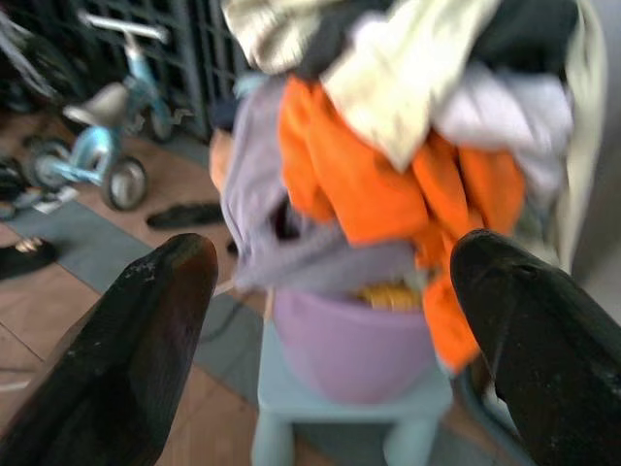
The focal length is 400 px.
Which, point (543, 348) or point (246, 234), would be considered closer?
point (543, 348)

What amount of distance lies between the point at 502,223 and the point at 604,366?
251mm

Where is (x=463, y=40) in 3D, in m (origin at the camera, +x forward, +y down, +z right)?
(0.237, -0.117, 0.093)

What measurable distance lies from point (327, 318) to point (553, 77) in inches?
10.88

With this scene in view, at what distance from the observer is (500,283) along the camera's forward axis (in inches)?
3.11

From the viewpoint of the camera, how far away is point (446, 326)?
0.316 meters

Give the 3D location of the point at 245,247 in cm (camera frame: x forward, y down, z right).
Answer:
(35.9, 1.4, -5.9)

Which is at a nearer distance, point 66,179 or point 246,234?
point 246,234

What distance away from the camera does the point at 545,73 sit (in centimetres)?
25.6

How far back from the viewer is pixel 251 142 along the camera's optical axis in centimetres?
36.9

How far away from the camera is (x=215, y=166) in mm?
471

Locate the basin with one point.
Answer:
[349, 346]

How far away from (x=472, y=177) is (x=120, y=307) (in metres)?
0.255

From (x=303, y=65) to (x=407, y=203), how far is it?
155 mm

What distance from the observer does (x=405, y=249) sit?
30.7 cm

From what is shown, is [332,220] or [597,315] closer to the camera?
[597,315]

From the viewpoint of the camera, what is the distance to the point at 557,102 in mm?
247

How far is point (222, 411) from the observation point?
0.890m
